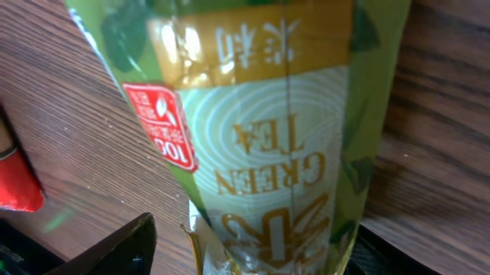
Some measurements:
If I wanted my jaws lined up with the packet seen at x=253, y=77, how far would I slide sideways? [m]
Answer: right by 0.002 meters
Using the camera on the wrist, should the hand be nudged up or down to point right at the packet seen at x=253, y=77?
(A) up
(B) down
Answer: (A) up
